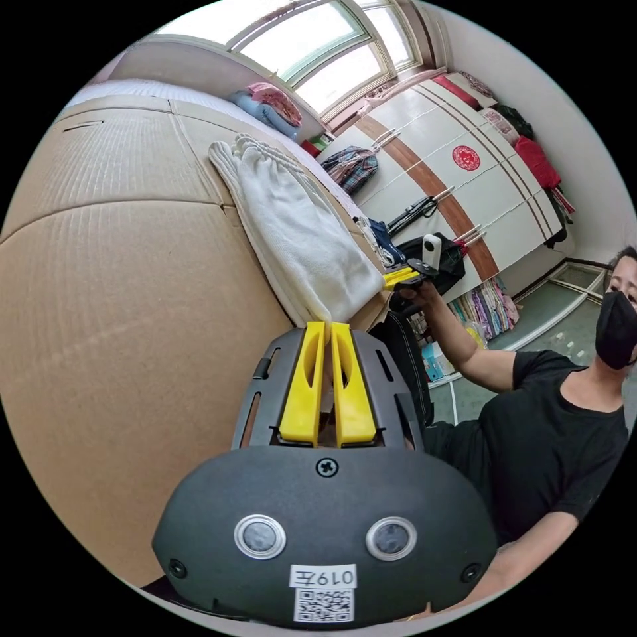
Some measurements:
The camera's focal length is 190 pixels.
The camera's distance to the spot at column 446, row 369 comes out to eight feet.
When the spot at column 487, row 322 and the spot at column 419, row 171 are compared by camera distance, the farther is the spot at column 487, row 322.
Subtracting the depth of the spot at column 196, row 387 from that of the spot at column 393, row 251 gives three feet.
From the viewpoint, the spot at column 379, row 217 is farther than the spot at column 172, row 227 by approximately seven feet.
